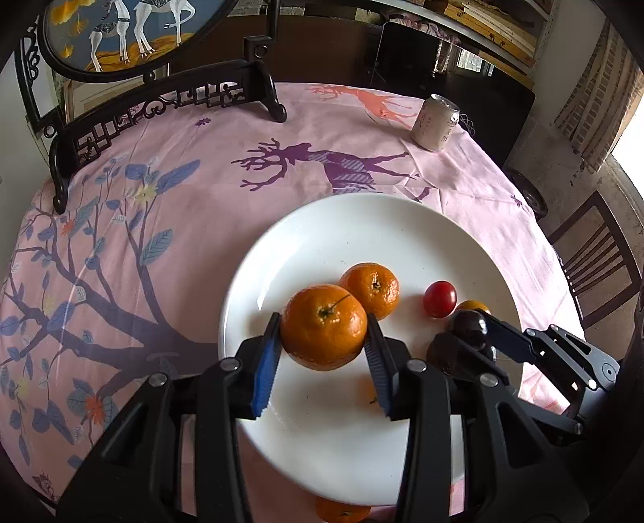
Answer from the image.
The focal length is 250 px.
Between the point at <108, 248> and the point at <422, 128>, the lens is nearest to the point at <108, 248>.
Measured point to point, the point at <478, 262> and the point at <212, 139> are 14.1 inches apart.
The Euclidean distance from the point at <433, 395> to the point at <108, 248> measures 11.3 inches.
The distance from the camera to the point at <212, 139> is 11.4 inches.
